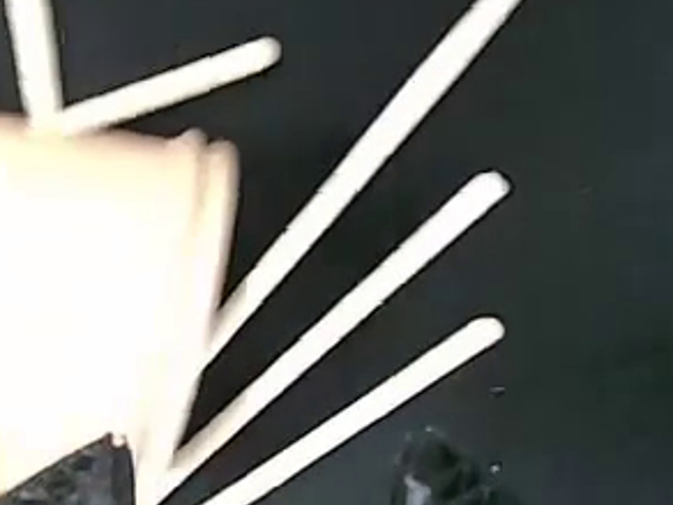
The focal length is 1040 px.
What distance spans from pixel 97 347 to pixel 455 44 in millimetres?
102

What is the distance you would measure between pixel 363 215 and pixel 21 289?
85mm

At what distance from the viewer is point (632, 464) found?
24.7 centimetres

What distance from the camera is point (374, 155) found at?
8.93 inches

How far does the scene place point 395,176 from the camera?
22.8cm

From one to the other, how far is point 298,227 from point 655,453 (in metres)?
0.10

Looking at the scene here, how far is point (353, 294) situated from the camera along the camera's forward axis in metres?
0.23

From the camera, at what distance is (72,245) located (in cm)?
17.0

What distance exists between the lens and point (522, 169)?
0.23 m

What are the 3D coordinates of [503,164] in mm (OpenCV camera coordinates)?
(35, -18, 231)

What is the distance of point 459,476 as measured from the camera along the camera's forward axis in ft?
0.41

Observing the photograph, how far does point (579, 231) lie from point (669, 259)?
0.02 metres

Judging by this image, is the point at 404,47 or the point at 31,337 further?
the point at 404,47

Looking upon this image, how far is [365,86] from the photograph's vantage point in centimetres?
22.4

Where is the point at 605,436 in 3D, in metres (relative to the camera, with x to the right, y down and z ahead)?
(0.060, 0.042, 0.246)

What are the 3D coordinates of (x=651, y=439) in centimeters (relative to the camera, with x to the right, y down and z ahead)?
(7.0, 4.3, 24.7)

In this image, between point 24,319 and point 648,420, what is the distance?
0.480ft

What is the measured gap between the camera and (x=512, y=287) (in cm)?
23.6

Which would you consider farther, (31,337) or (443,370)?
(443,370)
